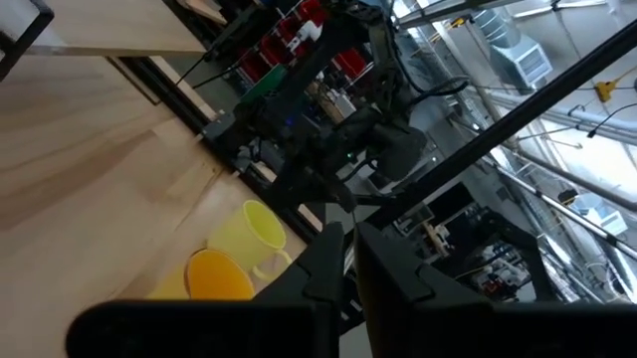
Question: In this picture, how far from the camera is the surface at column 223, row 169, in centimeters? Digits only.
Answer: 68

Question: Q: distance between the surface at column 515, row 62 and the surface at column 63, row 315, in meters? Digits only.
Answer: 3.68

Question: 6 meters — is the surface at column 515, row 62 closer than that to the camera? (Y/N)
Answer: Y

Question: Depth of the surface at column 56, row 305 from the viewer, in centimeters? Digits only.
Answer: 27

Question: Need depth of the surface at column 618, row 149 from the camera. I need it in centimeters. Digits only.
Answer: 293

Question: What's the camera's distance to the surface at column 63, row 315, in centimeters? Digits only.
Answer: 27

